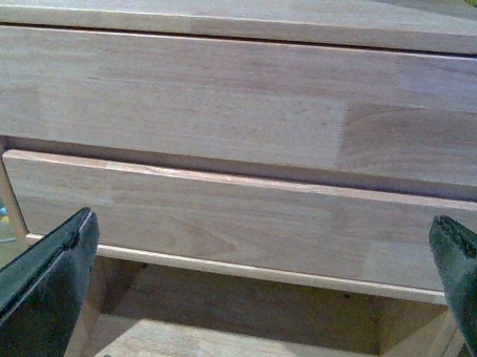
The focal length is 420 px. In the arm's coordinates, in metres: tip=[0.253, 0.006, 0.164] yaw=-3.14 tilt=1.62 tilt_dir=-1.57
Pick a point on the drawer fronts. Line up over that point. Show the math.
Drawer fronts: pixel (247, 106)
Going straight down, the gripper lands at: (254, 329)
Error right in the image ≈ 0.013 m
Error up in the image ≈ 0.288 m
Image right, in the arm's axes = (cos(yaw), sin(yaw)) = (cos(-3.14), sin(-3.14)) = (-1.000, -0.002)
Image up, in the arm's axes = (-sin(yaw), cos(yaw)) = (0.002, -1.000)
Move = error right × image right + error up × image up = 0.013 × (-1.000, -0.002) + 0.288 × (0.002, -1.000) = (-0.012, -0.288) m
New position = tip + move = (0.253, 0.006) + (-0.012, -0.288) = (0.241, -0.282) m
Distance to move = √((-0.012)² + (-0.288)²) = 0.288 m
Already lined up (within 0.02 m)? 0.288 ≥ 0.02, so no
